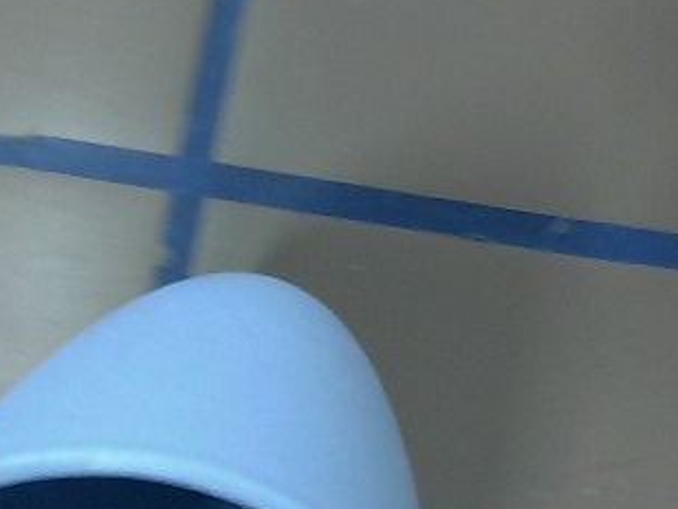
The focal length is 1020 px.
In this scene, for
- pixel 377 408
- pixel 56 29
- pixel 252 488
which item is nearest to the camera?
pixel 252 488

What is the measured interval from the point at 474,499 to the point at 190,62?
143mm

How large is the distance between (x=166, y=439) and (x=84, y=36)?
17.4cm

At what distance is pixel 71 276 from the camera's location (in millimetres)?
281

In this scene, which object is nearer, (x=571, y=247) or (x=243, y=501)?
(x=243, y=501)

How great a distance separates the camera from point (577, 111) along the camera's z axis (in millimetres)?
273

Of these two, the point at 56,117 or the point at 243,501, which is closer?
the point at 243,501

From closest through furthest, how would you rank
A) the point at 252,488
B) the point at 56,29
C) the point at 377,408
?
the point at 252,488 → the point at 377,408 → the point at 56,29

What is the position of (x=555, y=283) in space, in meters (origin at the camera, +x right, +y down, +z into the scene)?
(0.059, 0.008, 0.279)

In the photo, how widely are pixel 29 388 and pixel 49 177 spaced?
0.433 ft

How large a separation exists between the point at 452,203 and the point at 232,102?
2.58 inches

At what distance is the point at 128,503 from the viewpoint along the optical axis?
19.6 centimetres

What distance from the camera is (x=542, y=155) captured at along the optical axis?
0.902 feet

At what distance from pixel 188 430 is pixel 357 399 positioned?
58 millimetres

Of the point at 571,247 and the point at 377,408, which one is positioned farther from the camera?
the point at 571,247

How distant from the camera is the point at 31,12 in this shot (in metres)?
0.27

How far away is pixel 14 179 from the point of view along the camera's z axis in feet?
0.91

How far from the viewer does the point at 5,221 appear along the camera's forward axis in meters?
0.28

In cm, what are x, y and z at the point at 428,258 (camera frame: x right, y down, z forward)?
(2.4, 0.1, 27.9)

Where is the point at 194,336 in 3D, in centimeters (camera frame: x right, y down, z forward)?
(-2.4, 1.3, 17.0)

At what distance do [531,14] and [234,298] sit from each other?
122 millimetres

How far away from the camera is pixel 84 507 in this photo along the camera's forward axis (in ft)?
0.61

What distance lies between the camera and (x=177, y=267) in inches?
11.02
